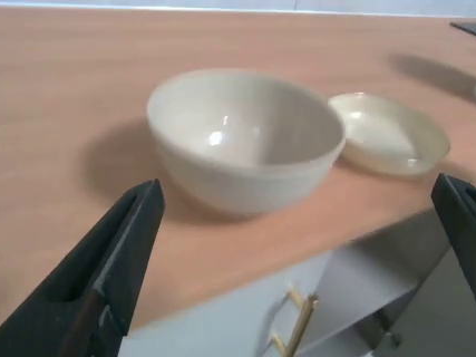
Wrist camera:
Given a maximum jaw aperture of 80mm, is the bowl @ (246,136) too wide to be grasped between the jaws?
yes

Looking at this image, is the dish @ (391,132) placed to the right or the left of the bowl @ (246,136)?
right

